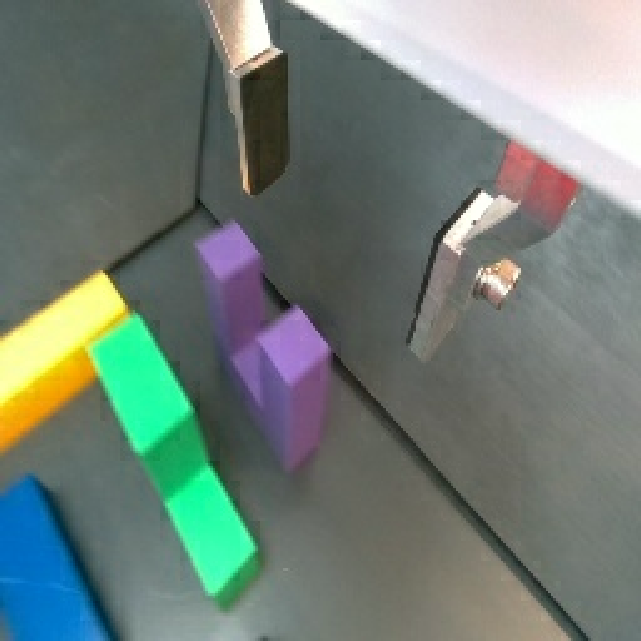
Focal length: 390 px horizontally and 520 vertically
distance from camera to point (191, 251)? No need to be exact. Don't use digits. Answer: thirty-nine centimetres
Point (349, 502) — depth? No need to be exact. Don't use digits. Answer: twenty-nine centimetres
Let me know the depth of point (18, 43). No need to be exact. Don't use digits. Answer: thirty-one centimetres
How far apart are point (18, 43) and point (349, 502) in real space, point to point? No need to be exact. Don't use digits. Answer: thirty-eight centimetres
What's the range from the camera to point (196, 96)? No need to be exact. Don't use digits. Answer: forty centimetres
Compute the depth of point (629, 431) in camera coordinates. No need to be exact. Don't use digits. Answer: twenty-four centimetres
Does point (587, 274) lie farther from the camera than point (164, 179)? Answer: no
